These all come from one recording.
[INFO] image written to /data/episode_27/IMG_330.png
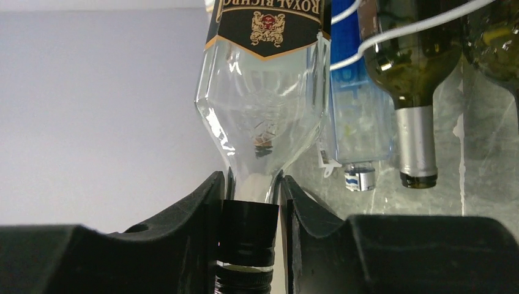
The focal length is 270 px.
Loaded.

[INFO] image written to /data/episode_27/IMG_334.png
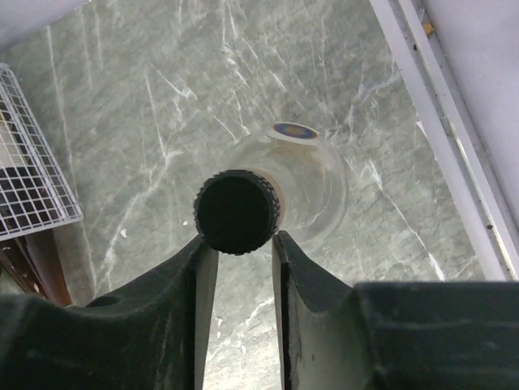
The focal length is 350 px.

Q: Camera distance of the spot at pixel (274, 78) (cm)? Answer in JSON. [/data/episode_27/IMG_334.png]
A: {"answer_cm": 35.9}
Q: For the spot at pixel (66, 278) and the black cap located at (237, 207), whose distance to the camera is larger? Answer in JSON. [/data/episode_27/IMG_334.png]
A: {"answer": "spot at pixel (66, 278)"}
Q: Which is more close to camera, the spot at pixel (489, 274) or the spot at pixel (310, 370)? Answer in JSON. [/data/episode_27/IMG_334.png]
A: {"answer": "spot at pixel (310, 370)"}
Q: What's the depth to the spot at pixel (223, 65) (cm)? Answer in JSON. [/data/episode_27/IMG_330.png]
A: {"answer_cm": 12.5}
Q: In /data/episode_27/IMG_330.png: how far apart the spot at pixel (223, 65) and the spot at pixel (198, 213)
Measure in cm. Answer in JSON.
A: {"answer_cm": 7.0}
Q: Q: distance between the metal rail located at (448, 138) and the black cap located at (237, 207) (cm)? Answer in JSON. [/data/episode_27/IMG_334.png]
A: {"answer_cm": 30.1}
